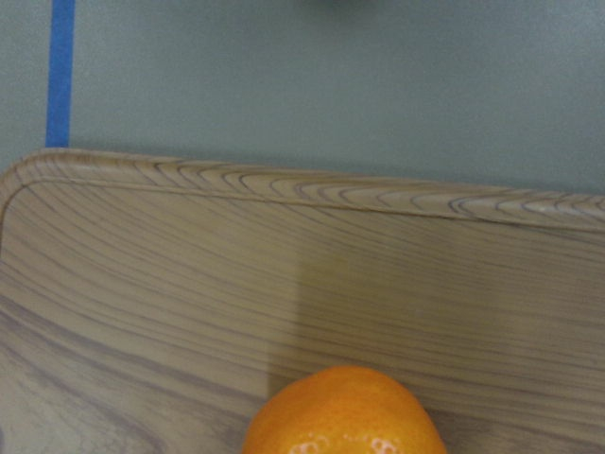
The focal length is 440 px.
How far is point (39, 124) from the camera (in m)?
0.18
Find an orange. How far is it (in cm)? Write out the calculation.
Position in the image: (345, 409)
Edge pixels: (260, 410), (423, 410)
Size in the image = 423 - 260 = 163 px
Physical size ≈ 5.4 cm
Depth = focal length · physical size / size in the image = 440 · 5.4 / 163 = 14.6 cm
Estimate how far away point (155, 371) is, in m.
0.17
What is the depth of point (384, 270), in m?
0.16
